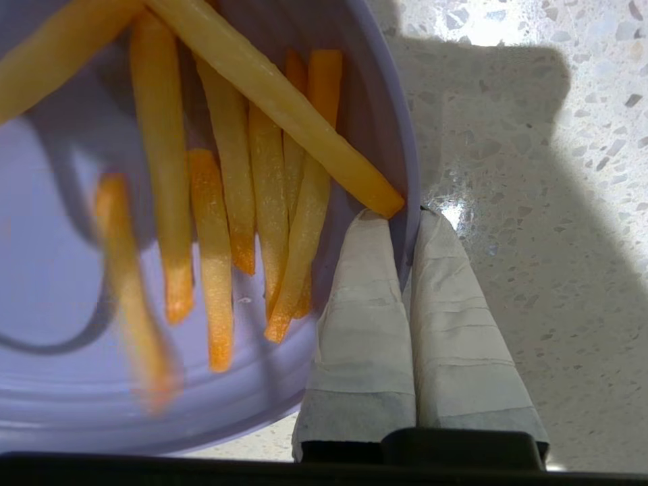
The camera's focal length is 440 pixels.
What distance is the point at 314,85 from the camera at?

11 cm

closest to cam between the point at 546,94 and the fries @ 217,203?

the point at 546,94

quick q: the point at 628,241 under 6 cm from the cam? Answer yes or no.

no

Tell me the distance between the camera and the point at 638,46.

10 cm

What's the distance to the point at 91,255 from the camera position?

15 cm

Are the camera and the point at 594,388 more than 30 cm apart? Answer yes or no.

no

